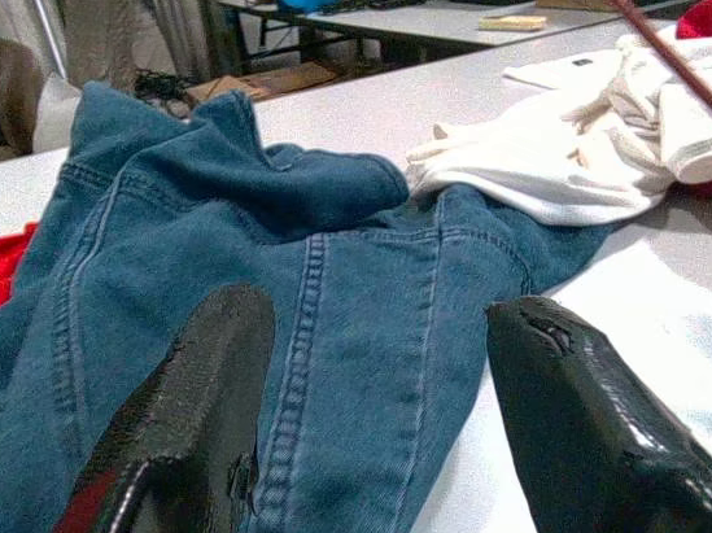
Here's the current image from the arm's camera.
The range from the camera to the jeans near 309,275 is 27.2 centimetres.
Point 348,306 has a depth from the camera of 25.6 centimetres.
In the real scene, point 381,479 and the jeans near 309,275 are separated by 11.7 centimetres, point to point.
